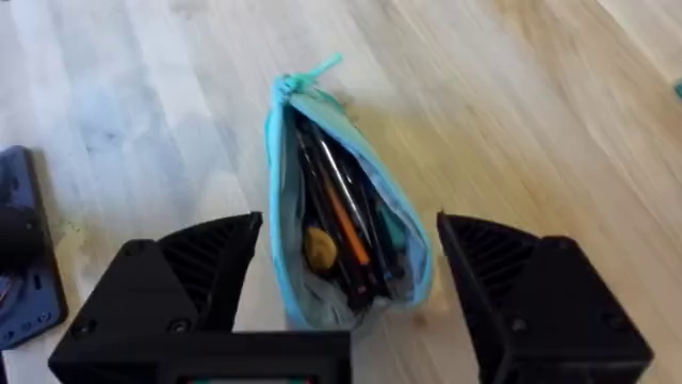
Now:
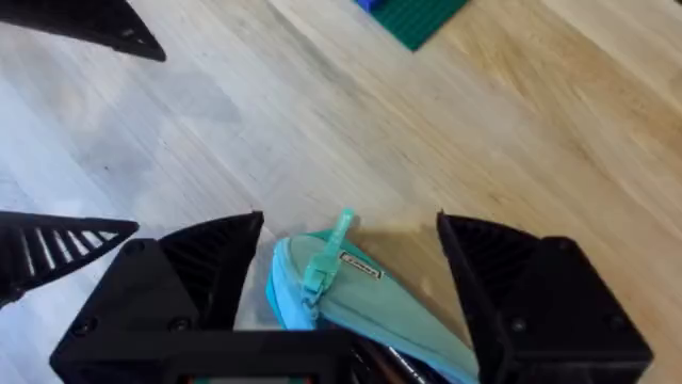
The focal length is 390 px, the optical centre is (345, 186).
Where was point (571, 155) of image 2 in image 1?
[552, 93]
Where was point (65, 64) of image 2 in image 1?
out of view
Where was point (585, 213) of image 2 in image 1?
[547, 141]
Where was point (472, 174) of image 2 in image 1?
[459, 86]
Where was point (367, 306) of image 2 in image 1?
[324, 109]
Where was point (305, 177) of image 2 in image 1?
[325, 57]
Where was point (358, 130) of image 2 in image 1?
[379, 33]
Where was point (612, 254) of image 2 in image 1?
[560, 178]
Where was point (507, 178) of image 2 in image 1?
[488, 97]
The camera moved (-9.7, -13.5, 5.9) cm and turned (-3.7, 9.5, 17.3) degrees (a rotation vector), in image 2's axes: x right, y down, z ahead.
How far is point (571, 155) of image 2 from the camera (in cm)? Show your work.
Match in image 1: (552, 93)
Lens distortion: small
Corrected for the turn = (552, 93) rotated by (3.7, -9.5, -17.3) degrees = (441, 27)
Disparity in x = 441 - 571 = -130 px
Pixels from centre = 441 - 345 = 96 px
Depth = (focal length * move right - pixels from centre * move ahead) / disparity = (390 * (-9.7) - 96 * 5.9) / (-130) = (-3783 - 566.4) / (-130) = -4349.4 / (-130) = 33.5 cm
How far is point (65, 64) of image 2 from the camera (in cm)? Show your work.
Match in image 1: out of view, so can't triangulate
Estimated depth: about 36.7 cm
